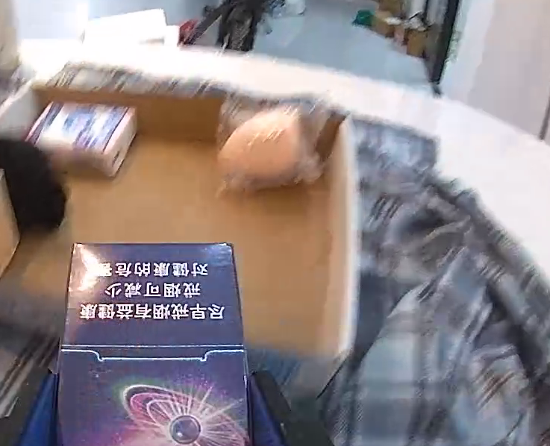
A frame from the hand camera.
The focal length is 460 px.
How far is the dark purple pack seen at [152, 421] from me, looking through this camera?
About 9.9 centimetres from the camera.
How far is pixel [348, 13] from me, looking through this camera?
About 317.8 centimetres from the camera.
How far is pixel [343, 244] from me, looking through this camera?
About 23.5 centimetres from the camera.
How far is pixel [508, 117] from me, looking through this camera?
About 137.5 centimetres from the camera.
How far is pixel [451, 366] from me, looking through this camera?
About 20.5 centimetres from the camera.
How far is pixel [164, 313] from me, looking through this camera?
About 11.8 centimetres from the camera.
